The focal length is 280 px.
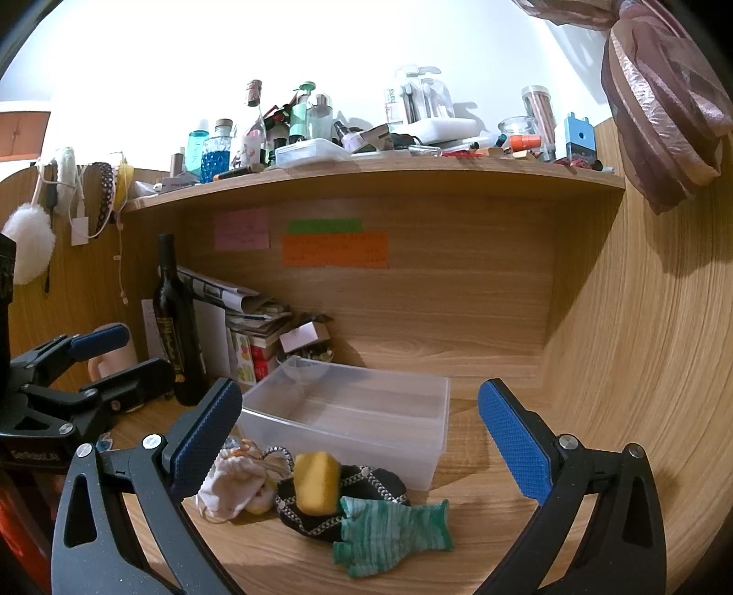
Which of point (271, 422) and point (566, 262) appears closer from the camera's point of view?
point (271, 422)

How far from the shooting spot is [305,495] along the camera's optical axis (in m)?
0.193

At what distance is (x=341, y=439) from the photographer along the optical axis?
25.5 centimetres

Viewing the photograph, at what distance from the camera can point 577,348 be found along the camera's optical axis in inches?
12.44

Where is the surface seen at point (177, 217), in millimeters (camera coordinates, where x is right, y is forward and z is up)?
(-376, 468, 183)

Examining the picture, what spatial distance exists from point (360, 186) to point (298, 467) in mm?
327

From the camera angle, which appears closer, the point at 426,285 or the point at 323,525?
the point at 323,525

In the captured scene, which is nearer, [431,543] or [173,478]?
[173,478]

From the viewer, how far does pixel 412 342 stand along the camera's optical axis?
1.605 feet

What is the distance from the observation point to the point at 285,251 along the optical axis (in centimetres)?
49.4

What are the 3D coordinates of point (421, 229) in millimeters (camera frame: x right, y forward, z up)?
(96, 441, 125)

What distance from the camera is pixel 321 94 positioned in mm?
328

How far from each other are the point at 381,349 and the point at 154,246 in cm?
46.8

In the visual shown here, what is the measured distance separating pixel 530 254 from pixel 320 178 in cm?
35.8

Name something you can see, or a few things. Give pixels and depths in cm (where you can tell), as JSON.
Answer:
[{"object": "green knit glove", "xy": [393, 533], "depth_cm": 17.4}, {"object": "black chained pouch", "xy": [366, 485], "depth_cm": 23.1}, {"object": "yellow sponge", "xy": [315, 480], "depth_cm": 20.5}, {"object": "dark wine bottle", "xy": [174, 325], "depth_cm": 34.4}, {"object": "clear plastic bin", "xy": [352, 412]}, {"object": "white drawstring bag", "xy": [228, 485], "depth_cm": 20.3}]

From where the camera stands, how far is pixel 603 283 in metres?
0.256

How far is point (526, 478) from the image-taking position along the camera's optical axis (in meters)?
0.063

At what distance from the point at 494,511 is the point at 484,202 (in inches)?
16.99
